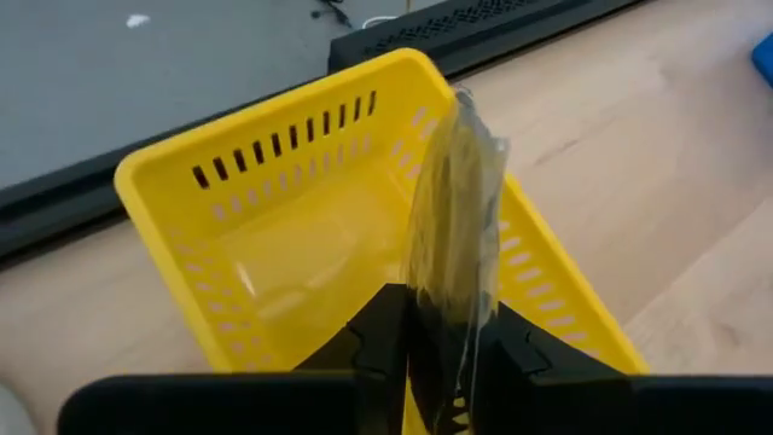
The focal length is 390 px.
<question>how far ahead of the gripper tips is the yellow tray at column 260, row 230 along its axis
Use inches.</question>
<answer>2.2</answer>
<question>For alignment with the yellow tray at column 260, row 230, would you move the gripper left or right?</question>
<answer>left</answer>
